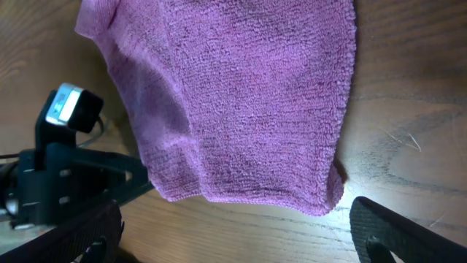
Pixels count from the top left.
**Please estimate how far the purple cloth at (230,69) lies ahead of the gripper tips along its pointing axis. Round it. Use a full sentence.**
Along the tool axis, the purple cloth at (230,69) sits beyond the tool tip by 12 centimeters.

**Which way in the onboard image, up or down, gets the tool pointing at the purple cloth at (230,69)? Use a full sentence.**
In image space, the end effector points at the purple cloth at (230,69) after moving up.

